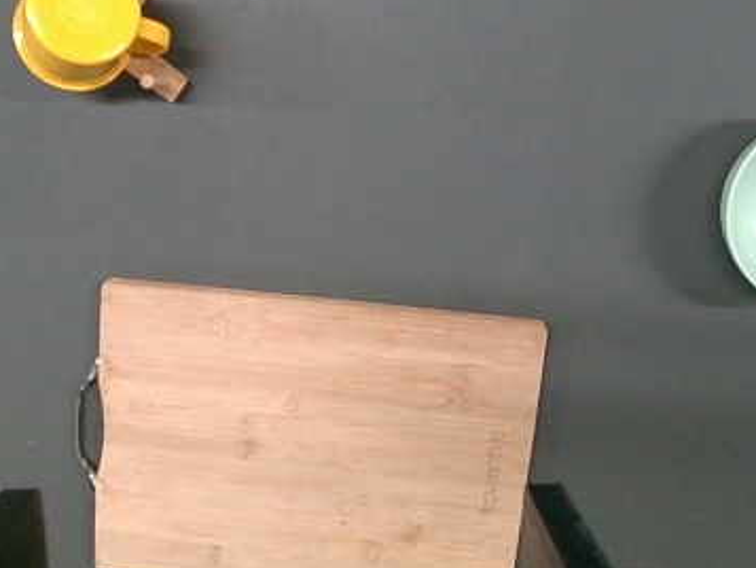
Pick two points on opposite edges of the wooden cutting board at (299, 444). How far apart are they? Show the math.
Physical size: about 32.3 cm
Opposite edges: (105, 424), (526, 469)
Size in the image = sqrt((526 - 105)^2 + (469 - 424)^2) = 423 px
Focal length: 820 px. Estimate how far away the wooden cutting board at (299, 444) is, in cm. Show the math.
Distance = focal length * physical size / size in the image = 820 * 32.3 / 423 = 62.6 cm
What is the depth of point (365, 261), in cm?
60.7
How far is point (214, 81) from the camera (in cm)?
59.1
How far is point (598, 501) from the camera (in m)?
0.63
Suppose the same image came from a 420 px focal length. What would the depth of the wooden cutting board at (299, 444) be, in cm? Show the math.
Distance = focal length * physical size / size in the image = 420 * 32.3 / 423 = 32.1 cm
